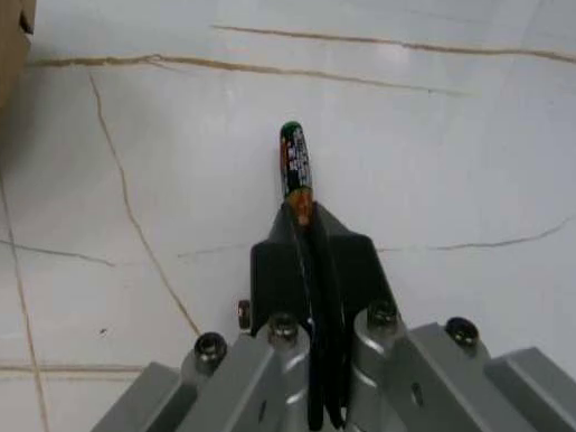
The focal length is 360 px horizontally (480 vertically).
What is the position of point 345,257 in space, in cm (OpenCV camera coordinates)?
(1.7, 0.9, 10.8)

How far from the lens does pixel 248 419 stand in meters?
0.068

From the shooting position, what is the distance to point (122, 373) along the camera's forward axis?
13.9cm

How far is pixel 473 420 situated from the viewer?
0.205 feet

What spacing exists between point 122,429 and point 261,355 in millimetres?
29

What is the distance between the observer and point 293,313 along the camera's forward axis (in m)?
0.097

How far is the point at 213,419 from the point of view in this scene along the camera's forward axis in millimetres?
64

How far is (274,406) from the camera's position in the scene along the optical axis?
8.0cm

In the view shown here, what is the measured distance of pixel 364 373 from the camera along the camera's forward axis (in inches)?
3.55

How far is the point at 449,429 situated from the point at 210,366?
0.049 m

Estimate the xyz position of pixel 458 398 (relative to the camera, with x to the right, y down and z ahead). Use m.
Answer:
(0.030, 0.025, 0.066)

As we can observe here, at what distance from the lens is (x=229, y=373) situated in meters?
0.073

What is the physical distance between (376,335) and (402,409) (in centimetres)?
1.3

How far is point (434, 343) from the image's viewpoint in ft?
0.254

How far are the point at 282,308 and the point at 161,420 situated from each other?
39mm

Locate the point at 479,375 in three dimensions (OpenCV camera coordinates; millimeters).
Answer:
(36, 23, 70)
